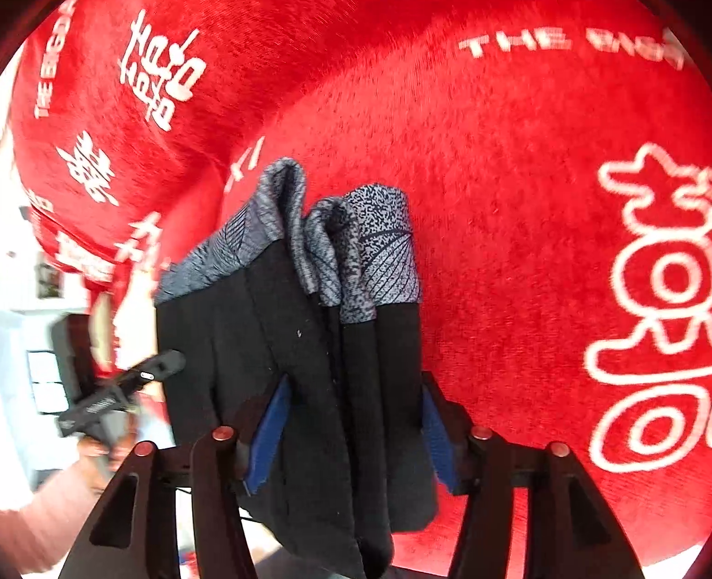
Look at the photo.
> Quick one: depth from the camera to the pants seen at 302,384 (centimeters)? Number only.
10.4
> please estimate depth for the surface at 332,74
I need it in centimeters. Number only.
22.9
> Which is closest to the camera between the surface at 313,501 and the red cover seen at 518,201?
surface at 313,501
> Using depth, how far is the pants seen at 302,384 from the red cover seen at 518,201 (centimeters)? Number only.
13.3
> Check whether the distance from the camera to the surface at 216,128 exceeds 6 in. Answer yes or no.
yes
